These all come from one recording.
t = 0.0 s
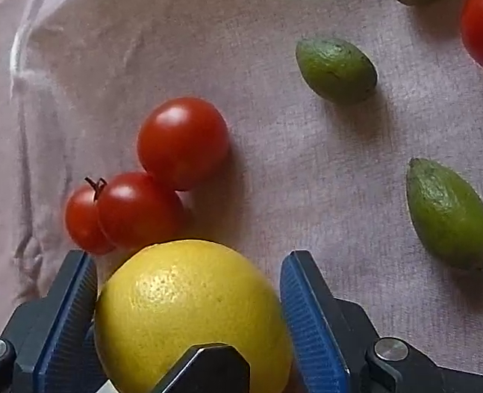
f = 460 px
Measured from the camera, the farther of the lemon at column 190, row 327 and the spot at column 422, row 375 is the lemon at column 190, row 327.
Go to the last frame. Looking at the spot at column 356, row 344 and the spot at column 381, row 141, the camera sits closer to the spot at column 356, row 344.
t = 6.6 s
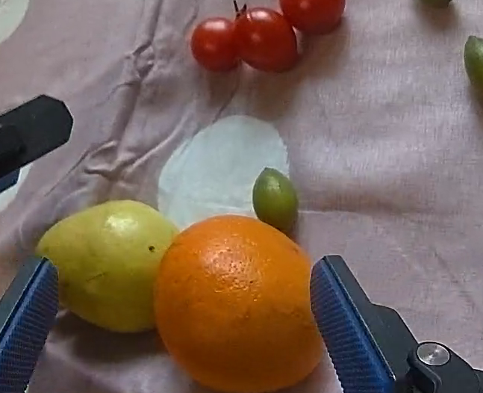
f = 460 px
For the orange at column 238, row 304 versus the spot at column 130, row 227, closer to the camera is the orange at column 238, row 304.
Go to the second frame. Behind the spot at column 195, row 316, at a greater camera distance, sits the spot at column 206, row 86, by 105 mm.
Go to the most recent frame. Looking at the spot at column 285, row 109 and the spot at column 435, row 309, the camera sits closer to the spot at column 435, row 309.
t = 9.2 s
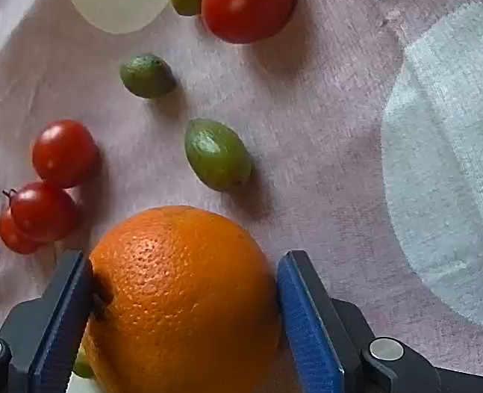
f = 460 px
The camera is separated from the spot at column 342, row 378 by 76 mm.
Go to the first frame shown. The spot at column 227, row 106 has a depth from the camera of 160 mm.
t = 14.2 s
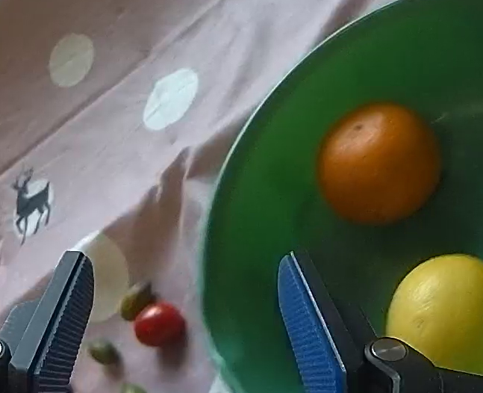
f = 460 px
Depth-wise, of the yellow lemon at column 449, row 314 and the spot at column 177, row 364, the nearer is the yellow lemon at column 449, row 314.
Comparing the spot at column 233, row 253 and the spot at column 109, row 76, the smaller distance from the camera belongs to the spot at column 233, row 253.
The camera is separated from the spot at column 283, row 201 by 229 mm.
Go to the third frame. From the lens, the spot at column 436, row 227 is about 98 mm away.
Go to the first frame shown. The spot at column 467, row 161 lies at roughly 110 mm from the camera.
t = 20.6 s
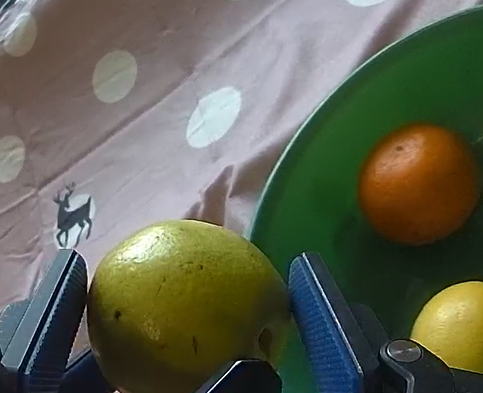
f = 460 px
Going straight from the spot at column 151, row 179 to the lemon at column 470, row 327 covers 337 mm.
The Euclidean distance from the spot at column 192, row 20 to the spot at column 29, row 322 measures 465 mm.
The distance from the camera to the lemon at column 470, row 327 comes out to 142 mm.
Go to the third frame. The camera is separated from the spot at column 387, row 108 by 106 mm.
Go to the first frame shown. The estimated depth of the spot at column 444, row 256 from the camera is 100 mm.
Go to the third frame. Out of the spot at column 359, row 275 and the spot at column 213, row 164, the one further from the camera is the spot at column 213, row 164.
